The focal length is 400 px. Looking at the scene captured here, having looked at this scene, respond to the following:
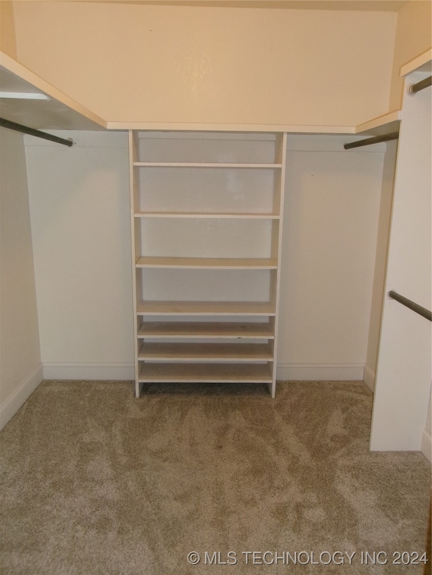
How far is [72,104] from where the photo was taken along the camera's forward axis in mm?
1910

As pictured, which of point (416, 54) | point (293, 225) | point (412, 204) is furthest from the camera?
point (293, 225)

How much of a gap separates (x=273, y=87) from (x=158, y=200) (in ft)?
3.55

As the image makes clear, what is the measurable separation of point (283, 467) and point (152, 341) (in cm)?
141

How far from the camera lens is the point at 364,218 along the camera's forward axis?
2934mm

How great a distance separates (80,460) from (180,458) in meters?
0.54

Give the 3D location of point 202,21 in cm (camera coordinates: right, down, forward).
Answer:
(-8, -170, 258)

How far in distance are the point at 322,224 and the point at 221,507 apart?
77.4 inches

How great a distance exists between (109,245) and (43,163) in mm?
703

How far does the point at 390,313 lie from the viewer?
2096 mm

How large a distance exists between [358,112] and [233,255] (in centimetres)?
129

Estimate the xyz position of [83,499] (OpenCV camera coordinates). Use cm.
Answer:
(-63, 101, 194)

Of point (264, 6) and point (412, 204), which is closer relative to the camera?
point (412, 204)

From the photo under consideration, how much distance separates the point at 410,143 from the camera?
1914 mm

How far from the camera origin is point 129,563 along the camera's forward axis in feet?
5.32

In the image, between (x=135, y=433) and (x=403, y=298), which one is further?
(x=135, y=433)

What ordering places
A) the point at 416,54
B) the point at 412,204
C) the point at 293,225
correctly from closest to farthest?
the point at 412,204 < the point at 416,54 < the point at 293,225

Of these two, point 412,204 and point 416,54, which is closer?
point 412,204

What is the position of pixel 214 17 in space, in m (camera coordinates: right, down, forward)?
(-0.01, -1.73, 2.58)

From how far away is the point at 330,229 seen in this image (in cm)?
295

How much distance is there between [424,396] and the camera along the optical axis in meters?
2.20

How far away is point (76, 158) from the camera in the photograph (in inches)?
110

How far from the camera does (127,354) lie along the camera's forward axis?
3.12 meters
